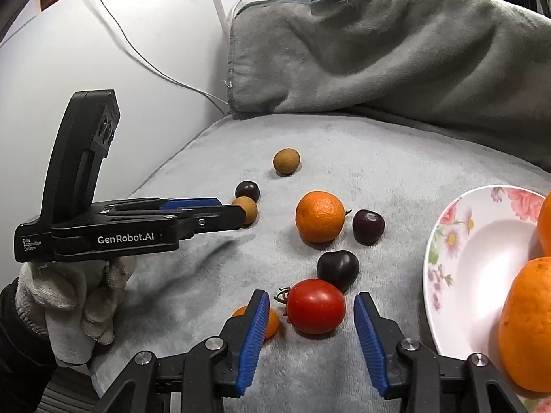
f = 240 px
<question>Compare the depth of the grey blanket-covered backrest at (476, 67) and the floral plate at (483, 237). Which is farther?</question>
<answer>The grey blanket-covered backrest.</answer>
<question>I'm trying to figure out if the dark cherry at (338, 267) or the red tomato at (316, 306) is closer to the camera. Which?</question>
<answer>The red tomato.</answer>
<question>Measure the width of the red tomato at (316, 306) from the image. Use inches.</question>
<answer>About 1.2 in.</answer>
